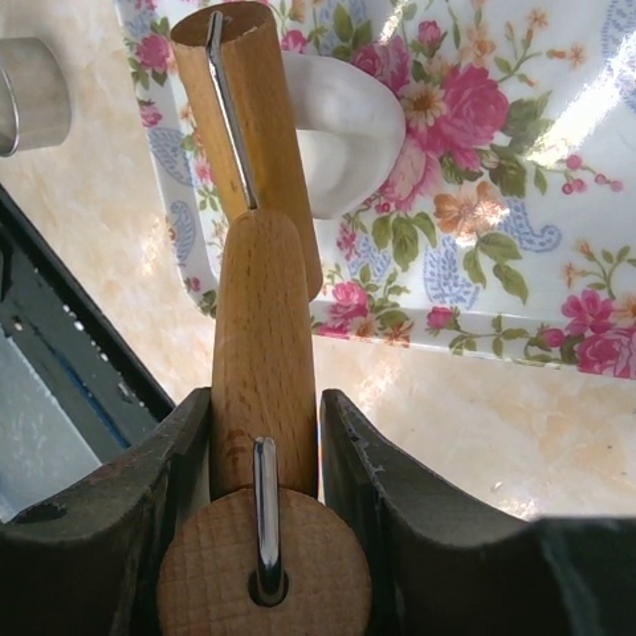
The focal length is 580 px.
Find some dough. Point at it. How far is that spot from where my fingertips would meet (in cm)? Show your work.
Where the fingertips would meet: pixel (269, 401), depth ~ 14.9 cm
Dough: pixel (349, 126), depth ~ 19.3 cm
Forward = object depth - fingertip depth = 19.3 - 14.9 = 4.4 cm
Right of the fingertips ~ 2.6 cm
Down from the fingertips ~ -8.7 cm
Straight-line distance = sqrt(forward**2 + right**2 + down**2) = sqrt(4.4**2 + 2.6**2 + (-8.7)**2) = 10.1 cm
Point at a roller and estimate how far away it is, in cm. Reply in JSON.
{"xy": [243, 133], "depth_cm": 16.0}
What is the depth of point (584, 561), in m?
0.033
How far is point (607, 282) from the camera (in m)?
0.182
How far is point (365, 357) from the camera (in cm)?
26.4
